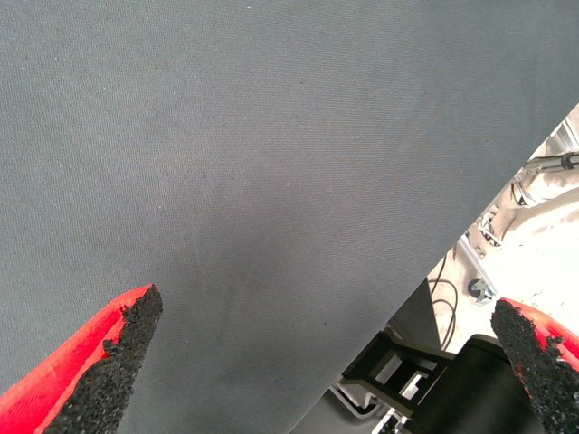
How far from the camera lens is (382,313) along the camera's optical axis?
197mm

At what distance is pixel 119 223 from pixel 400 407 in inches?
19.47

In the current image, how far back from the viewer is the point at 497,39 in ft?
0.753

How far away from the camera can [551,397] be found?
7.3cm

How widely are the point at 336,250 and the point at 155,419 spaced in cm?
11.5

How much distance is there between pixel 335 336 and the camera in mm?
186

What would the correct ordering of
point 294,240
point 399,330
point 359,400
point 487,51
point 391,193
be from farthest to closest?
point 399,330 > point 359,400 > point 487,51 > point 391,193 > point 294,240

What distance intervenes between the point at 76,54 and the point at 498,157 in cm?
24.1

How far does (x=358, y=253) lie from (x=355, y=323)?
0.038 metres

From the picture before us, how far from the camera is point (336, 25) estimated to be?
0.614 feet

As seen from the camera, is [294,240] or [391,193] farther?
[391,193]

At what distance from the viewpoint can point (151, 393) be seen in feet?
0.500

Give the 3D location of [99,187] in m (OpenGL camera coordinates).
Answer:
(-0.082, 0.014, -0.146)

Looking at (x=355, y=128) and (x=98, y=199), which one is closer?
(x=98, y=199)

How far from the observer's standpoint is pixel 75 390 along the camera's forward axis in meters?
0.063

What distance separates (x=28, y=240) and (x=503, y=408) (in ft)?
1.516

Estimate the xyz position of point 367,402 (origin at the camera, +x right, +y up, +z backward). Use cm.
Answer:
(15.6, -39.6, -75.8)

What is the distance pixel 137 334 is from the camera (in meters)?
0.084

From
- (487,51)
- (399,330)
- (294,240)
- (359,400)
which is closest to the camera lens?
(294,240)

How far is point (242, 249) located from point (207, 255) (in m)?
0.016

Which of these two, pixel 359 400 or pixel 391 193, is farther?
pixel 359 400

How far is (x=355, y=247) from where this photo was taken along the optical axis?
191 mm

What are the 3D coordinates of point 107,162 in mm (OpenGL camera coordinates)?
(-79, 25, -147)
